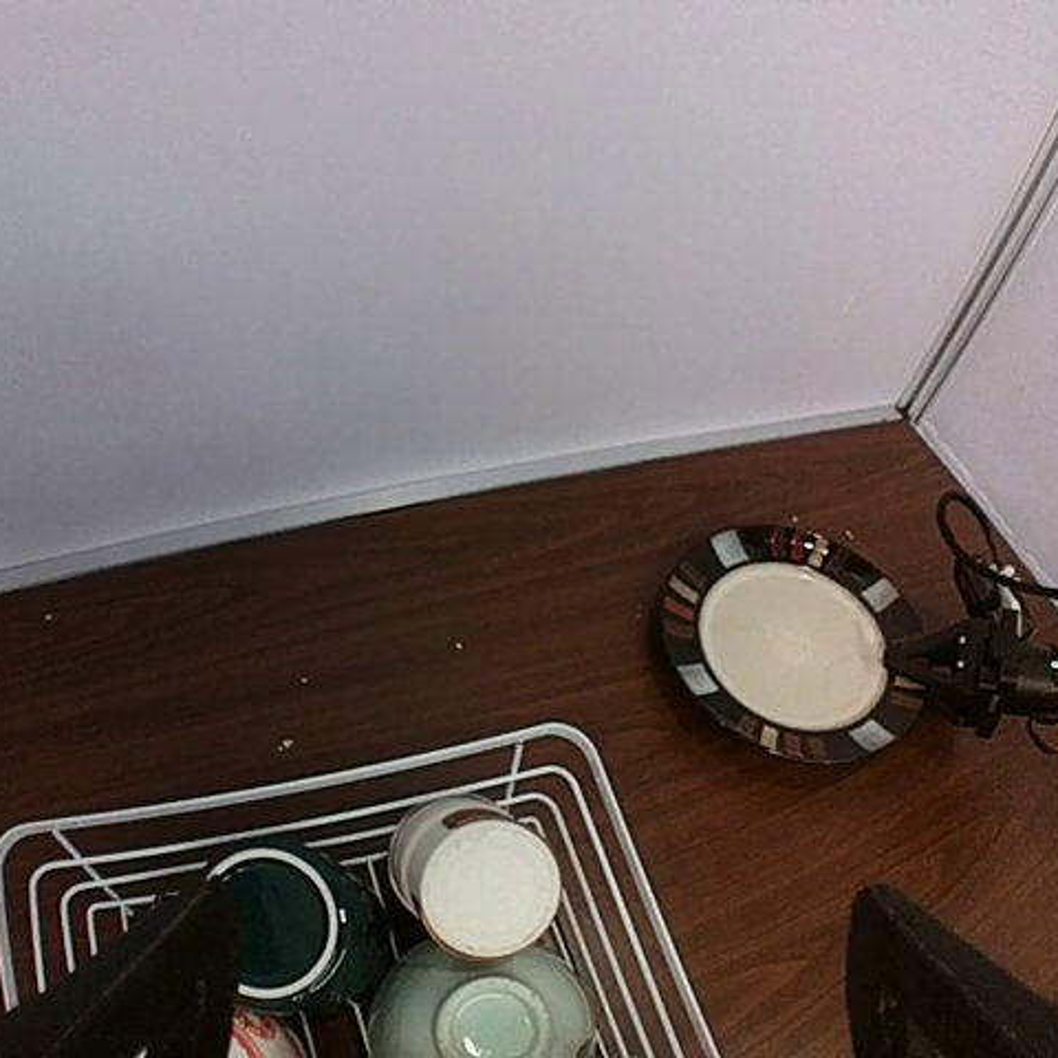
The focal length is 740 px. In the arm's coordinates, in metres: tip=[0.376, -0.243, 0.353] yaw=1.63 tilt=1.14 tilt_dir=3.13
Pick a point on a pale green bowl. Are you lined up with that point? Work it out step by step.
Pale green bowl: at (444, 1003)
Going straight down, the gripper lands at: (449, 1033)
Offset right in the image ≈ -0.003 m
Offset up in the image ≈ 0.014 m
Image right, in the arm's axes = (cos(yaw), sin(yaw)) = (cos(1.63), sin(1.63)) = (-0.059, 0.998)
Image up, in the arm's axes = (-sin(yaw), cos(yaw)) = (-0.998, -0.059)
Move = offset right × image right + offset up × image up = -0.003 × (-0.059, 0.998) + 0.014 × (-0.998, -0.059) = (-0.014, -0.004) m
Goal = tip + move = (0.376, -0.243) + (-0.014, -0.004) = (0.362, -0.247) m
Distance to move = √((-0.014)² + (-0.004)²) = 0.015 m
Lined up (within 0.02 m)? 0.015 < 0.02, so yes
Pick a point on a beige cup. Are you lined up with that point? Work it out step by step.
Beige cup: at (479, 876)
Going straight down, the gripper lands at: (449, 1033)
Offset right in the image ≈ 0.008 m
Offset up in the image ≈ 0.070 m
Image right, in the arm's axes = (cos(yaw), sin(yaw)) = (cos(1.63), sin(1.63)) = (-0.059, 0.998)
Image up, in the arm's axes = (-sin(yaw), cos(yaw)) = (-0.998, -0.059)
Move = offset right × image right + offset up × image up = 0.008 × (-0.059, 0.998) + 0.070 × (-0.998, -0.059) = (-0.070, 0.004) m
Goal = tip + move = (0.376, -0.243) + (-0.070, 0.004) = (0.306, -0.239) m
Distance to move = √((-0.070)² + 0.004²) = 0.070 m
Lined up (within 0.02 m)? 0.070 ≥ 0.02, so no
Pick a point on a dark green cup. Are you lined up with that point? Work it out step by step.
Dark green cup: at (318, 953)
Going straight down, the gripper lands at: (449, 1033)
Offset right in the image ≈ -0.059 m
Offset up in the image ≈ 0.029 m
Image right, in the arm's axes = (cos(yaw), sin(yaw)) = (cos(1.63), sin(1.63)) = (-0.059, 0.998)
Image up, in the arm's axes = (-sin(yaw), cos(yaw)) = (-0.998, -0.059)
Move = offset right × image right + offset up × image up = -0.059 × (-0.059, 0.998) + 0.029 × (-0.998, -0.059) = (-0.025, -0.061) m
Goal = tip + move = (0.376, -0.243) + (-0.025, -0.061) = (0.351, -0.304) m
Distance to move = √((-0.025)² + (-0.061)²) = 0.066 m
Lined up (within 0.02 m)? 0.066 ≥ 0.02, so no
